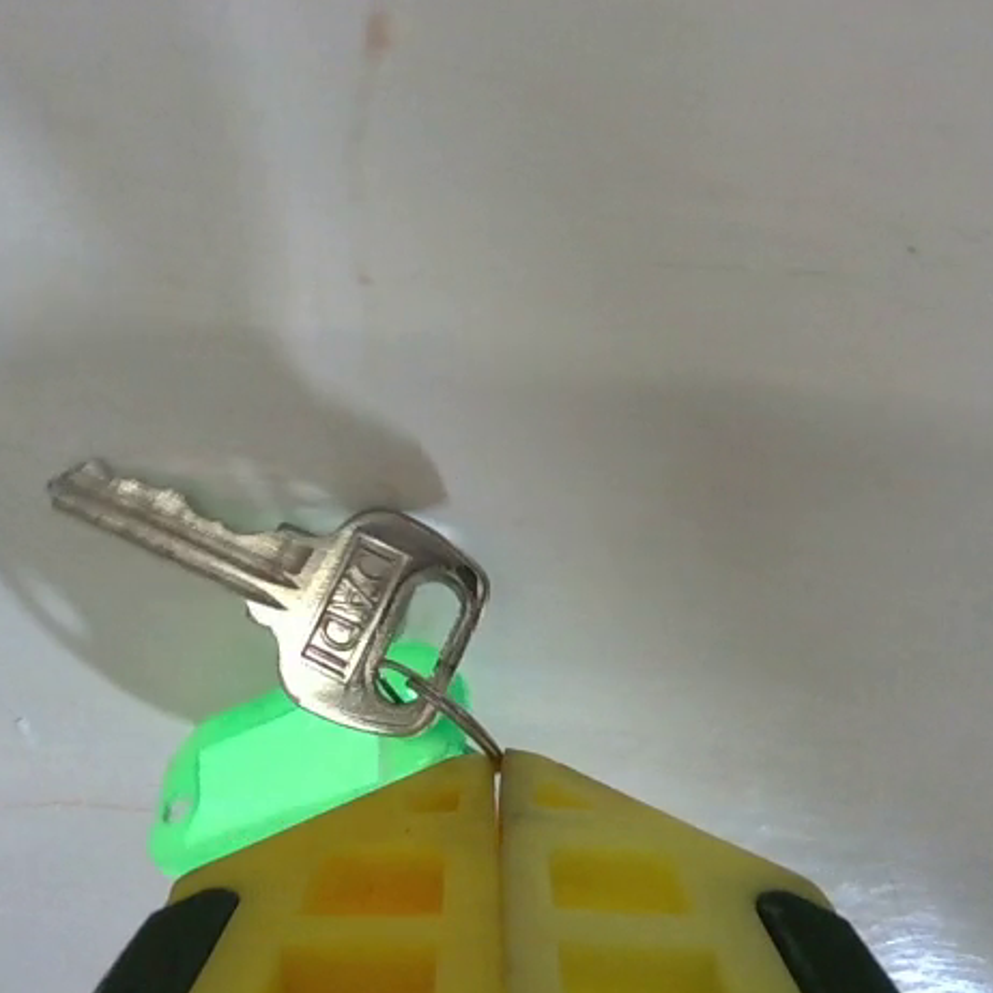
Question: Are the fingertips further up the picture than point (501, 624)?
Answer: No

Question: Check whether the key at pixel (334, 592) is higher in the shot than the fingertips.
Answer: Yes

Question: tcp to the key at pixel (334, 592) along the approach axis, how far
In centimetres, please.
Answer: 1.5 cm

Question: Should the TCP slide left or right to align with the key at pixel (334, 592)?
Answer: Left

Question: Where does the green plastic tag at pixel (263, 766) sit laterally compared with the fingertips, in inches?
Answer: Left: 1.2 in

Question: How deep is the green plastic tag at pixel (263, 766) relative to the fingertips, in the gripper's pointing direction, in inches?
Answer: 0.5 in

